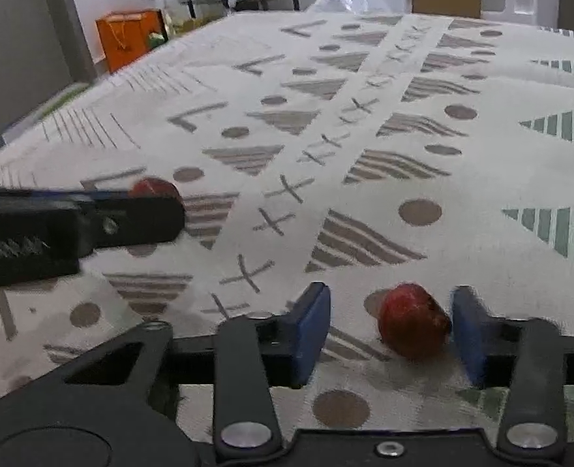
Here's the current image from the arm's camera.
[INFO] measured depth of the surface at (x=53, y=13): 2346 mm
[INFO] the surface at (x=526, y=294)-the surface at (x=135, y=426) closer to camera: The surface at (x=135, y=426)
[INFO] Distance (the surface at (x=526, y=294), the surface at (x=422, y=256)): 46 mm
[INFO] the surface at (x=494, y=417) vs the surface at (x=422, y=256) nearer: The surface at (x=494, y=417)
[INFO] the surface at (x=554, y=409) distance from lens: 59 mm
